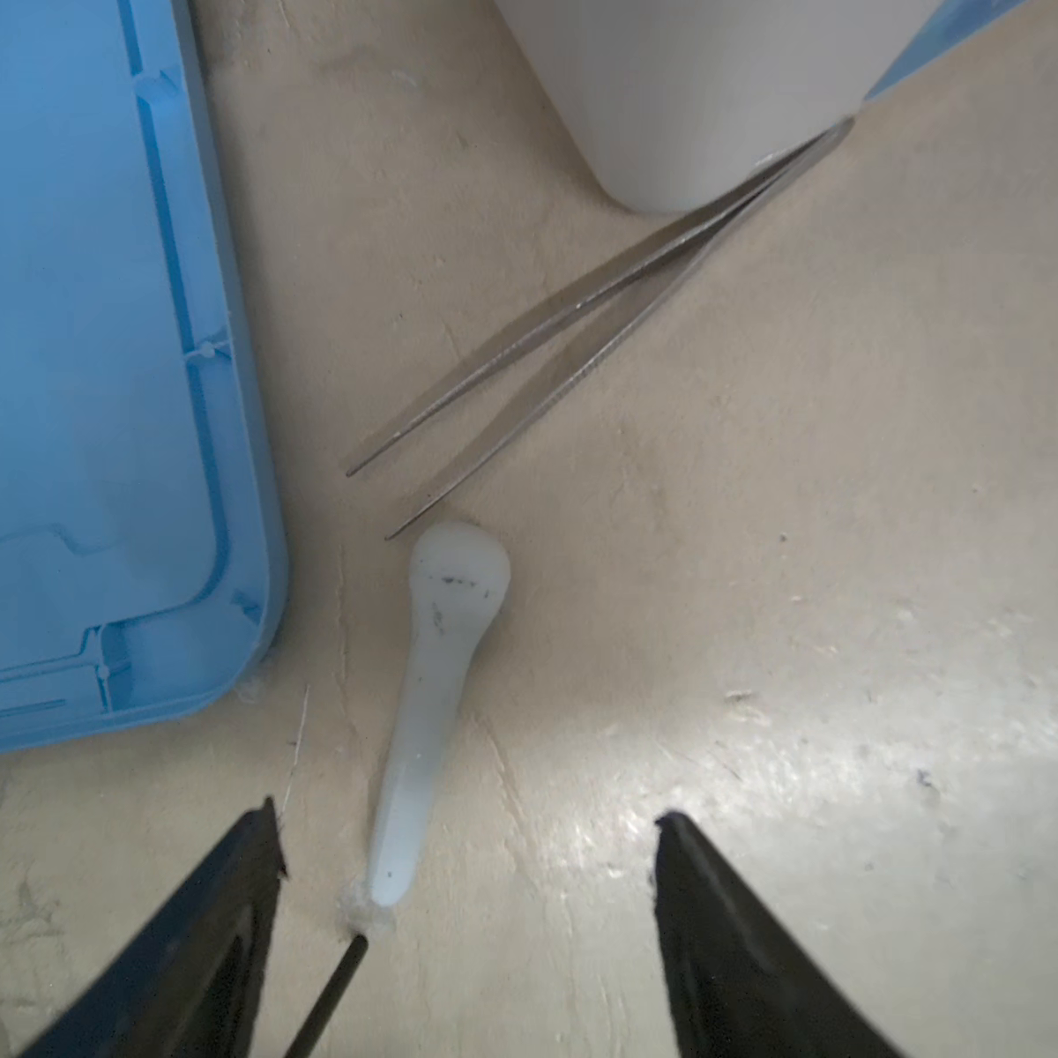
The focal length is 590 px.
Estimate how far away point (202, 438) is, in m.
0.171
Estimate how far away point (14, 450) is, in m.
0.187
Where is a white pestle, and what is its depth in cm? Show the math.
Location: (438, 686)
Edges: (415, 876), (466, 523)
Apparent size = sqrt((466 - 415)^2 + (876 - 523)^2) = 357 px
Real size: about 9.0 cm
Distance = focal length * real size / apparent size = 590 * 9.0 / 357 = 14.9 cm
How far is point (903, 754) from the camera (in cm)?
13.7
